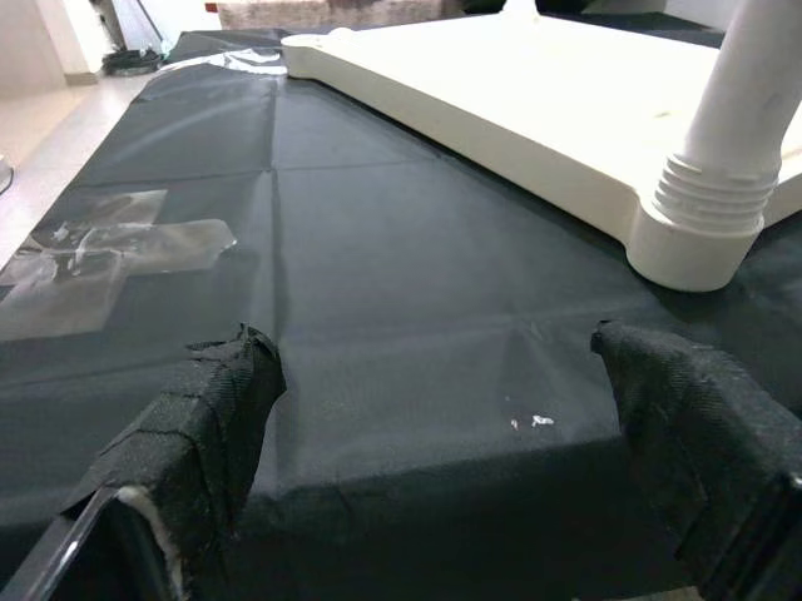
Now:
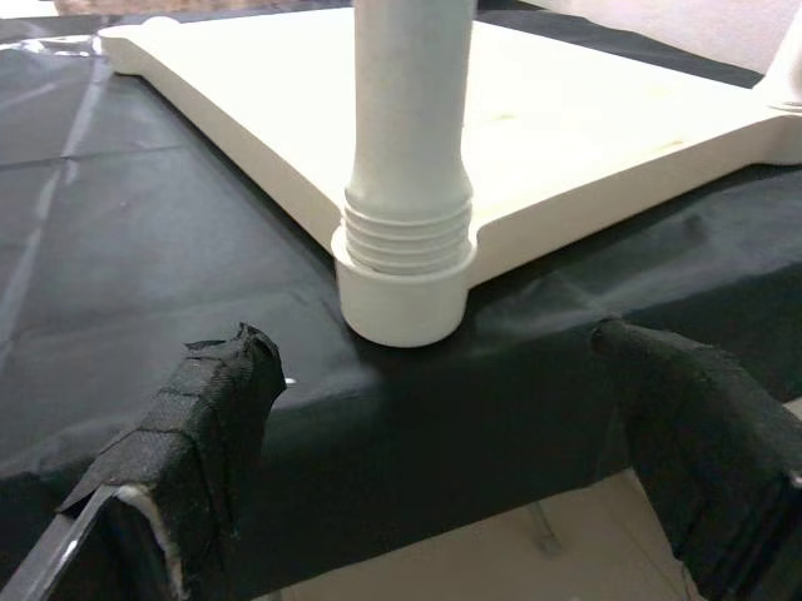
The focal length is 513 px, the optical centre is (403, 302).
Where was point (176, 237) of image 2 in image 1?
[394, 258]
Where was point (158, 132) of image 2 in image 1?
[349, 146]
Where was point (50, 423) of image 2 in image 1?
[328, 441]
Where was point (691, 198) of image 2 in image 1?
out of view
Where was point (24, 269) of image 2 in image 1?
[266, 279]
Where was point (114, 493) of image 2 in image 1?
on the gripper
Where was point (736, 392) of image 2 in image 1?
on the gripper
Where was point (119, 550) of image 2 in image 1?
on the gripper
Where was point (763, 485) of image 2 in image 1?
on the gripper
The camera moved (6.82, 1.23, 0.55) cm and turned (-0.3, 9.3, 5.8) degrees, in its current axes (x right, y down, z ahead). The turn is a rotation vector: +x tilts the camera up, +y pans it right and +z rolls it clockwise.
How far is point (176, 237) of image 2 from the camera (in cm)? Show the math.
In image 1: (394, 258)
Lens distortion: small
Corrected for the turn = (394, 258) rotated by (0.3, -9.3, -5.8) degrees = (305, 260)
Shift in x = 305 - 176 = 129 px
Pixels from centre = 305 - 403 = -98 px
Depth = (focal length * move right - pixels from centre * move ahead) / shift = (513 * 6.82 - (-98) * 0.55) / 129 = (3498.66 - (-53.9)) / 129 = 3552.56 / 129 = 27.5 cm
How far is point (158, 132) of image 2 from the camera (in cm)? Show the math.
In image 1: (349, 146)
Lens distortion: small
Corrected for the turn = (349, 146) rotated by (0.3, -9.3, -5.8) degrees = (246, 149)
Shift in x = 246 - 158 = 88 px
Pixels from centre = 246 - 403 = -157 px
Depth = (focal length * move right - pixels from centre * move ahead) / shift = (513 * 6.82 - (-157) * 0.55) / 88 = (3498.66 - (-86.35)) / 88 = 3585.01 / 88 = 40.7 cm
